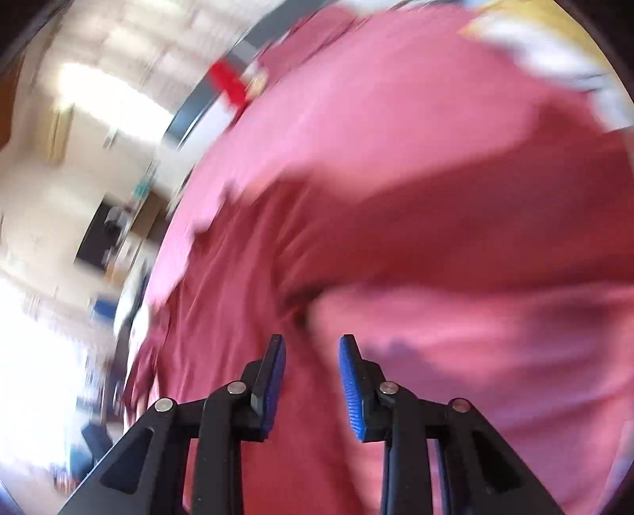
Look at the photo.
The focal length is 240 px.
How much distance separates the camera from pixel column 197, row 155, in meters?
1.745 m
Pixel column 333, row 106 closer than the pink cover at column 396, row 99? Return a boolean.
false
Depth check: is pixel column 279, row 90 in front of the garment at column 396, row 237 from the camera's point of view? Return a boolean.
false
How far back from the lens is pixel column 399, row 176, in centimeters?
19.8 cm
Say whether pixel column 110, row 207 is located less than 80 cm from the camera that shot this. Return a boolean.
false
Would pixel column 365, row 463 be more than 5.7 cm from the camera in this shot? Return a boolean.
true
